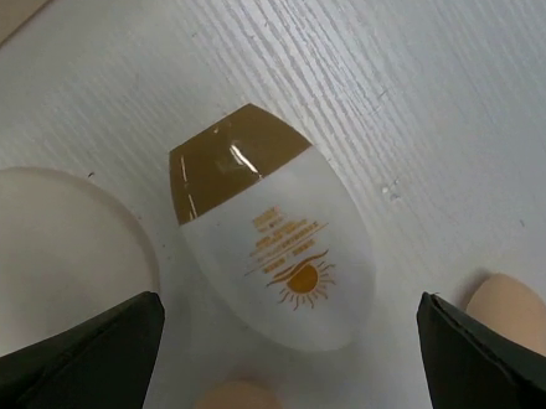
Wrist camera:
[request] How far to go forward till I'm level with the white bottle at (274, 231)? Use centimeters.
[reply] Approximately 3.2cm.
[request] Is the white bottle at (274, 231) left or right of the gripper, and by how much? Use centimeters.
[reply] 0.6cm left.
